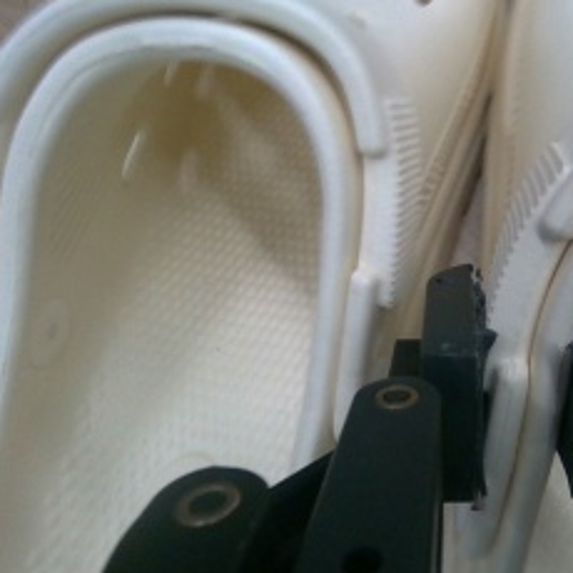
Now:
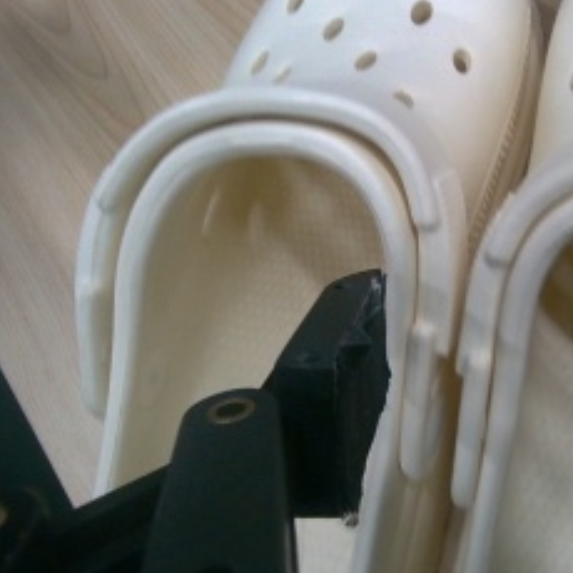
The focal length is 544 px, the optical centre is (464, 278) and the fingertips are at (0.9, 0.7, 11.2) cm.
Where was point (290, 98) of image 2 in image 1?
out of view
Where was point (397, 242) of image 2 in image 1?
[335, 171]
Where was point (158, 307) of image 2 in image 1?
[58, 249]
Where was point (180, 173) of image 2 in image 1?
[80, 75]
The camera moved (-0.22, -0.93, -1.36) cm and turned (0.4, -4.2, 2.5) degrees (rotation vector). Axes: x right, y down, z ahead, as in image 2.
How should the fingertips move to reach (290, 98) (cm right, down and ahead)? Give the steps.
Match in image 1: out of view, so can't triangulate
Estimated depth ≈ 10.0 cm
Right of the camera = (x - centre x) · depth / focal length = (290 - 464) · 10.0 / 544 = -3.2 cm
Down from the camera = (y - centre y) · depth / focal length = (98 - 278) · 10.0 / 544 = -3.3 cm
Offset = (right, down, depth) - fingertips = (-3.2, -3.3, 10.0) - (0.9, 0.7, 11.2) = (-4.1, -4.0, -1.2) cm
Between the fingers? no
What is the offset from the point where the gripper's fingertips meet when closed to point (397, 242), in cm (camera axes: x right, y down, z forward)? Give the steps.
Match in image 1: (335, 171)
Lens distortion: small
With the camera's turn undone = (335, 171) rotated by (-0.4, 4.2, -2.5) degrees = (372, 181)
Shift in y = 181 - 242 = -61 px
Pixels from centre = 181 - 278 = -97 px
Depth = (focal length · move down - pixels from centre · move ahead) / shift = (544 · (-0.93) - (-97) · (-1.36)) / (-61) = (-505.92 - 131.92) / (-61) = -637.84 / (-61) = 10.5 cm
Right of the camera = (x - centre x) · depth / focal length = (397 - 464) · 10.5 / 544 = -1.3 cm
Down from the camera = (y - centre y) · depth / focal length = (242 - 278) · 10.5 / 544 = -0.7 cm
Offset = (right, down, depth) - fingertips = (-1.3, -0.7, 10.5) - (0.9, 0.7, 11.2) = (-2.2, -1.4, -0.7) cm
Between the fingers? maybe
